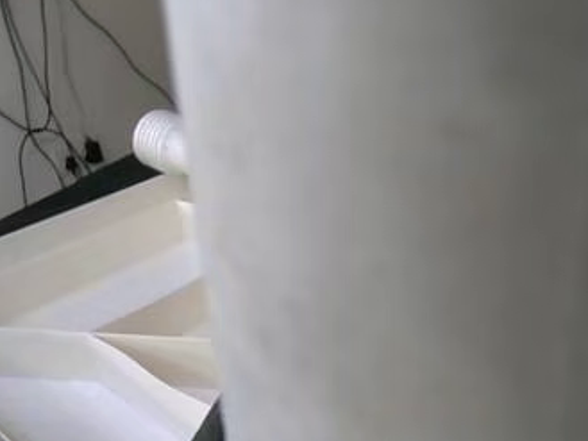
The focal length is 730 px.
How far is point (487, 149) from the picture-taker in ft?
0.141

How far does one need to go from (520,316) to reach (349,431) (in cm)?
1.6

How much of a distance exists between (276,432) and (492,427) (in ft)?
0.061

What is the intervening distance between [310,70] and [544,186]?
0.055ft

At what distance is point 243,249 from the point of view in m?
0.056

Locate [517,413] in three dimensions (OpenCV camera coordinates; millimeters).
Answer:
(15, 13, 47)

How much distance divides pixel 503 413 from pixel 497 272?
0.033ft

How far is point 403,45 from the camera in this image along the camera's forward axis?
0.144 feet

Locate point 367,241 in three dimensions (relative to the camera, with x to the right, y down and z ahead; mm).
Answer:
(5, 1, 48)

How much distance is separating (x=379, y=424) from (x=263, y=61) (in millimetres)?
26

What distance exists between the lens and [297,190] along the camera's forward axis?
0.166 ft

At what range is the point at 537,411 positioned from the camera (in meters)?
0.046

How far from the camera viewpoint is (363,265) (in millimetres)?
48

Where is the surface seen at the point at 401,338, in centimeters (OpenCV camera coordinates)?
(0.7, 0.8, 4.8)

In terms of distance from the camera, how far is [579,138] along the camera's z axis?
4.1cm

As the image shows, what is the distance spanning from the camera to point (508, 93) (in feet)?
0.137

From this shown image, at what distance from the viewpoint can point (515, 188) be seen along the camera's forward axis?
4.3cm

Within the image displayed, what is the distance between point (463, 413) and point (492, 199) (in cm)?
1.5
